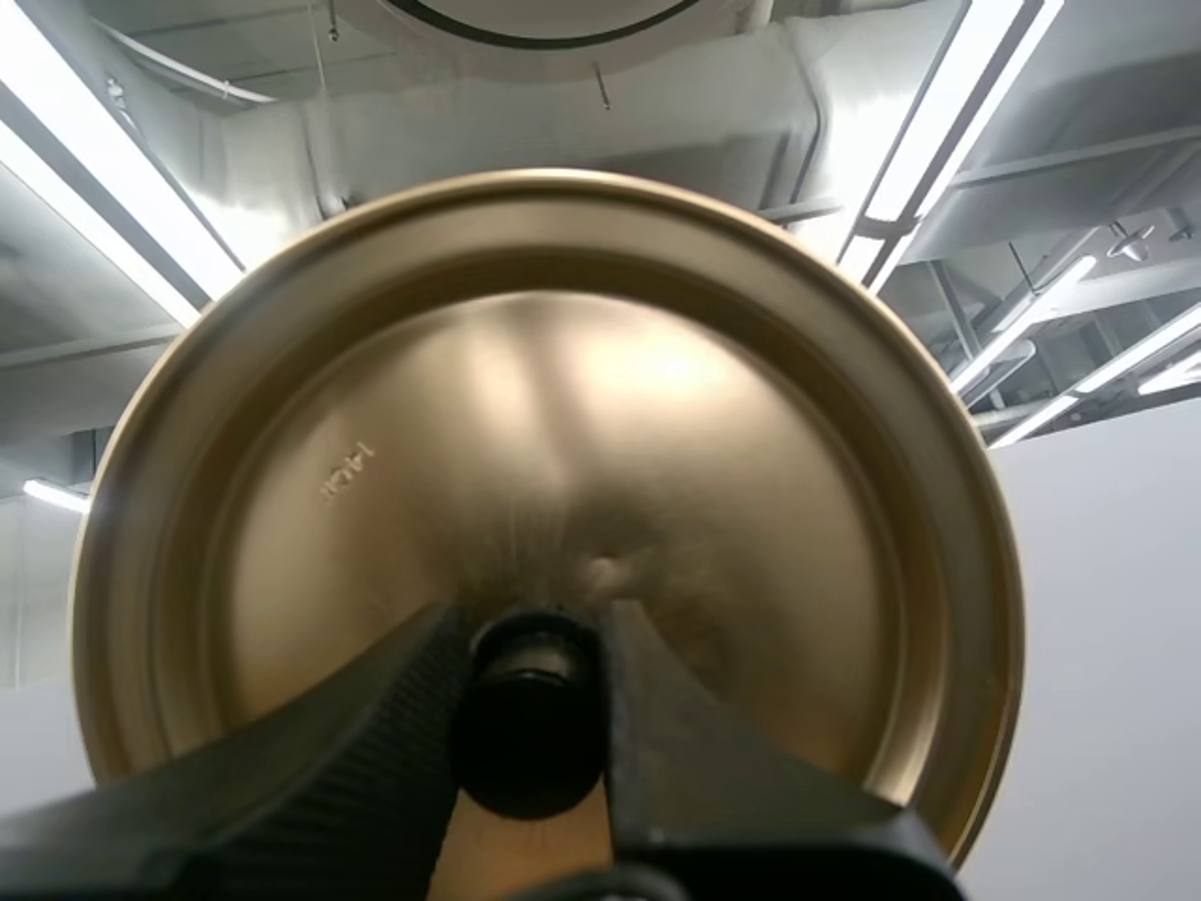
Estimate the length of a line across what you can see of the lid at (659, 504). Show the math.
Real span ~ 17.1 cm
Edge pixels: (110, 454), (1011, 537)
Apparent span = sqrt((1011 - 110)**2 + (537 - 454)**2) = 905 px
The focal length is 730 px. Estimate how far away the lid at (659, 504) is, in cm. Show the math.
Depth = focal length * real span / apparent span = 730 * 17.1 / 905 = 13.8 cm
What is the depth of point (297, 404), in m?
0.146
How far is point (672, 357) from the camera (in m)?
0.146
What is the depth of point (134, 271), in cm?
174.5
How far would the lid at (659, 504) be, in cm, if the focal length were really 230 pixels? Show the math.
Depth = focal length * real span / apparent span = 230 * 17.1 / 905 = 4.3 cm
